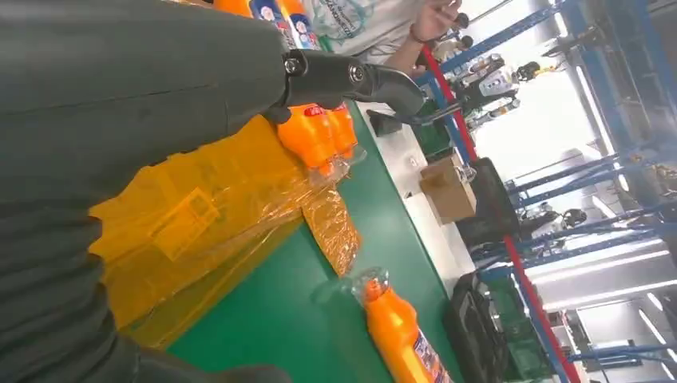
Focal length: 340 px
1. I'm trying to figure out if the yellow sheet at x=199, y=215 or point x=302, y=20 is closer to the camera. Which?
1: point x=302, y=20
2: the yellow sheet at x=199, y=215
2
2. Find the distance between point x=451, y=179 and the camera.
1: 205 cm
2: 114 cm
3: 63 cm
2
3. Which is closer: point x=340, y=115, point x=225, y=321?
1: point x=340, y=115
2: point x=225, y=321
2
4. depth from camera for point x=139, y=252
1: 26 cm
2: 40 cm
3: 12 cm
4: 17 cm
1
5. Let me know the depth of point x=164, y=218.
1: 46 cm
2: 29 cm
2
